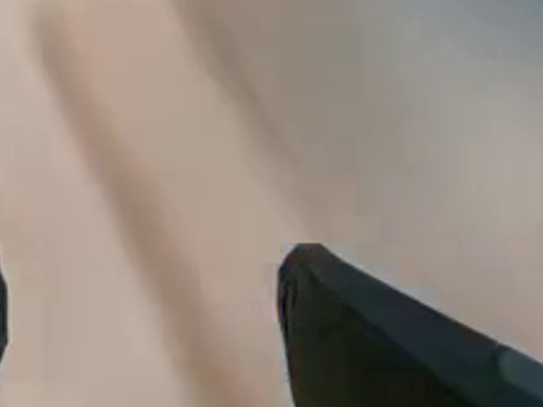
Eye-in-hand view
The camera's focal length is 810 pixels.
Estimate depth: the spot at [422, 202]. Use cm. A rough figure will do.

22cm or so.

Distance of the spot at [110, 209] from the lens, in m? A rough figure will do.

It's 0.22m away.

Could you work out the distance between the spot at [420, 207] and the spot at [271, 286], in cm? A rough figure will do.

Looks like 4cm.

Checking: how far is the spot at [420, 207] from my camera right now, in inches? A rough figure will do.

Depth: 9in.

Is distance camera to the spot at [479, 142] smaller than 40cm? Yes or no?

yes

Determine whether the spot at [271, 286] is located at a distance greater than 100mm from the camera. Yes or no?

yes

